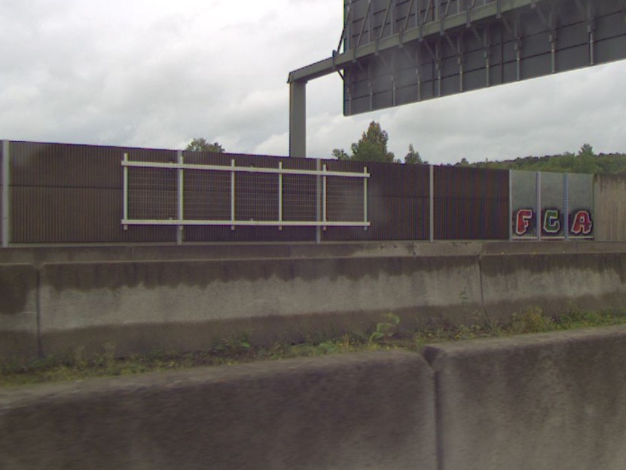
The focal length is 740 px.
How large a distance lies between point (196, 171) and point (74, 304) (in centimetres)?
1972

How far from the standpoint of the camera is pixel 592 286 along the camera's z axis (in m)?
11.9

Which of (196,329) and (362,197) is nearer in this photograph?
(196,329)

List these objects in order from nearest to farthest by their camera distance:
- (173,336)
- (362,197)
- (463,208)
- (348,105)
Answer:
(173,336), (348,105), (362,197), (463,208)

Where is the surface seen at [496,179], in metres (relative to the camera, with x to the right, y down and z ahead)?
(8.54, -2.51, 35.09)

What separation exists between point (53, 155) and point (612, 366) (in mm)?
23199

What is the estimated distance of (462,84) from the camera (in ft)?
76.0

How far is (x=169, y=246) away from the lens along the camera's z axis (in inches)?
970

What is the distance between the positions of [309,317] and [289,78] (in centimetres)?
2271

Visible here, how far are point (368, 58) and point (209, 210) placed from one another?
7.96 m

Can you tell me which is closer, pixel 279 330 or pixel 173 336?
pixel 173 336

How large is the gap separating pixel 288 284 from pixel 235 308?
0.75 m

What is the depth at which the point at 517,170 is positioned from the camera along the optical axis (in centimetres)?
3625

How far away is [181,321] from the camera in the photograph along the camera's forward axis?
8008mm

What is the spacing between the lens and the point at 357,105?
27878 mm

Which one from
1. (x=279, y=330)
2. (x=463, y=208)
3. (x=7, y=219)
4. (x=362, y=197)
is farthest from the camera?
(x=463, y=208)

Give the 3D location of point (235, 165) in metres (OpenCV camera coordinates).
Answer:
(-2.90, -2.48, 27.40)

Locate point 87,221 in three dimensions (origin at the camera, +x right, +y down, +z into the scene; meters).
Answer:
(-7.65, -0.43, 24.79)

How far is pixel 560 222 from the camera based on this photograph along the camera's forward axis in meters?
37.8

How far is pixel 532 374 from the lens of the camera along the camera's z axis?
295cm

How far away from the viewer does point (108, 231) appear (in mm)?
25144

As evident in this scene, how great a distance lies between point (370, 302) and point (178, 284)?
2.62 m

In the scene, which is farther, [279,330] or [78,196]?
[78,196]
